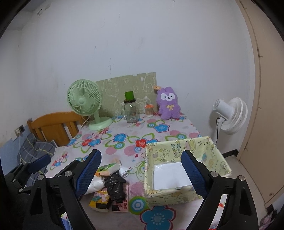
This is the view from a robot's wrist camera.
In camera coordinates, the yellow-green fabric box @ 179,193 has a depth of 169mm.
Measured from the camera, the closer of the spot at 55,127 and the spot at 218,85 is the spot at 218,85.
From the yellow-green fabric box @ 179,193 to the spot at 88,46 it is 908mm.
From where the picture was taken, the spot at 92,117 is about 811mm away.
